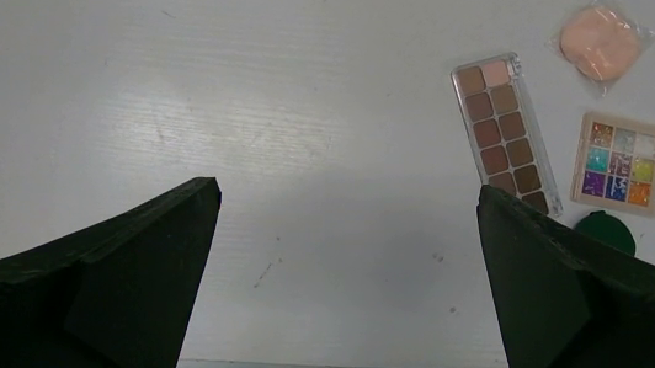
* **fingertip plane to the long palette seen at column 504, row 136:** 0.155m
* **the long palette seen at column 504, row 136 left or right of hand:** right
